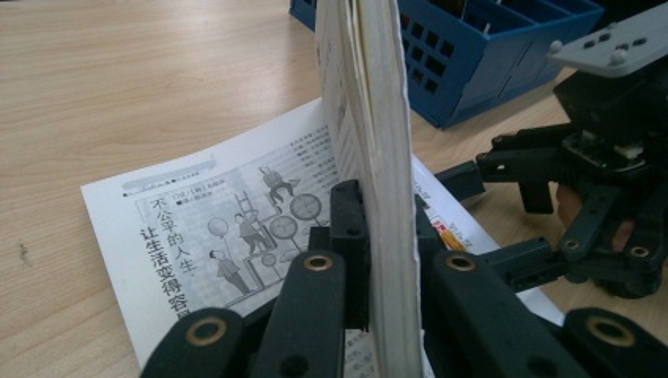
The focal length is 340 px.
(1) When you look at this picture and think about how far things are from the camera, which would you say is nearer, the inner page at x=229, y=229 or the spot at pixel x=374, y=32?
Options: the inner page at x=229, y=229 | the spot at pixel x=374, y=32
Solution: the spot at pixel x=374, y=32
(2) How far from the camera would you say the spot at pixel x=479, y=158 is?
Options: 82mm | 235mm | 139mm | 48mm
Solution: 235mm
(3) Can you tell if the spot at pixel x=98, y=355 is more than 110mm away from the camera?
Options: Yes | No
Solution: Yes
